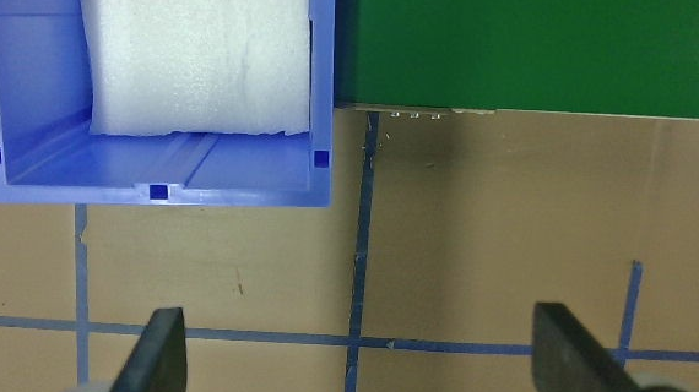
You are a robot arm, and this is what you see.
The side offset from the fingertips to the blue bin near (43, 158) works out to 18.7 centimetres to the left.
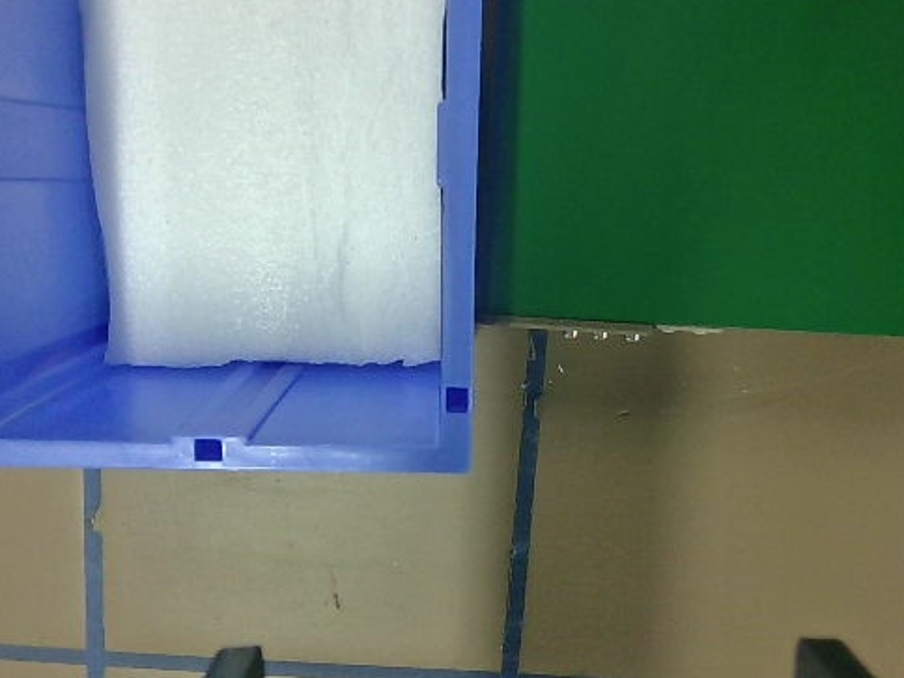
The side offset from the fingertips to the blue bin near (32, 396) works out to 19.4 centimetres to the left.
